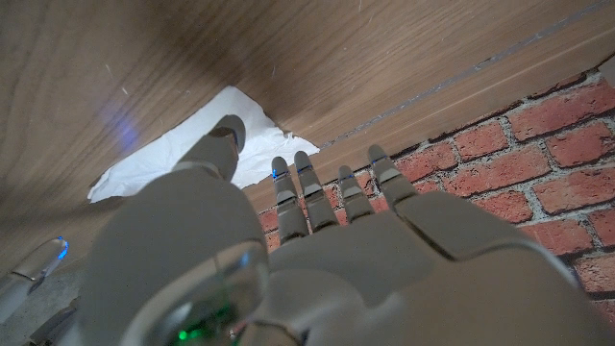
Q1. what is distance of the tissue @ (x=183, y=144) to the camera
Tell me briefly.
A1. 20.3 cm or so.

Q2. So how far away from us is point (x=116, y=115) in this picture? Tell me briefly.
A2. Estimated at 15.0 cm.

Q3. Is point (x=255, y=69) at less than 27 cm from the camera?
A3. Yes

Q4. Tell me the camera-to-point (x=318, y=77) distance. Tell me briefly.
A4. Roughly 18.0 cm from the viewpoint.

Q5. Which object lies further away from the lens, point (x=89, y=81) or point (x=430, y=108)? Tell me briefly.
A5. Looks like point (x=430, y=108).

